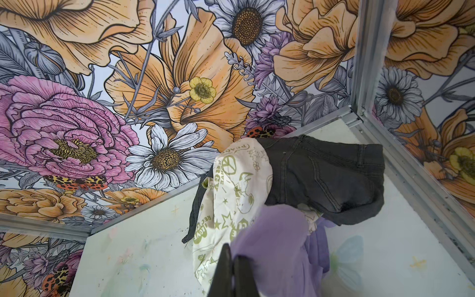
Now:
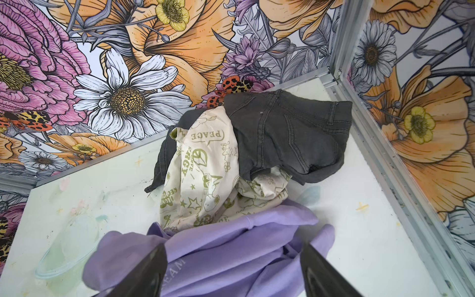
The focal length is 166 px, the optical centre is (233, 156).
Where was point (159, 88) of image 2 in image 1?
[192, 146]
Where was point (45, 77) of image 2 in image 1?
[106, 151]
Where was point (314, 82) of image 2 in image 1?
[337, 123]
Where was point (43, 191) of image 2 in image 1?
[96, 240]
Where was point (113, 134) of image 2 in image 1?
[154, 185]
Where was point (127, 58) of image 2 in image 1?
[167, 128]
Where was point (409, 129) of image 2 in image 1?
[458, 169]
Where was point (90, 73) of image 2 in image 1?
[138, 143]
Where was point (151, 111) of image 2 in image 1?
[185, 164]
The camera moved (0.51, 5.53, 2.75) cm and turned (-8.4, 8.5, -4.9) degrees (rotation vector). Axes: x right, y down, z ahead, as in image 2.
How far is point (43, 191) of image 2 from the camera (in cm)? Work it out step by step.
Same point in image 1: (96, 240)
Lens distortion: small, but non-square pixels can throw off triangulation
Depth by eye ≈ 63.0 cm
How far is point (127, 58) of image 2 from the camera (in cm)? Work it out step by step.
Same point in image 1: (167, 128)
Lens distortion: small, but non-square pixels can throw off triangulation
Depth by eye ≈ 36.0 cm
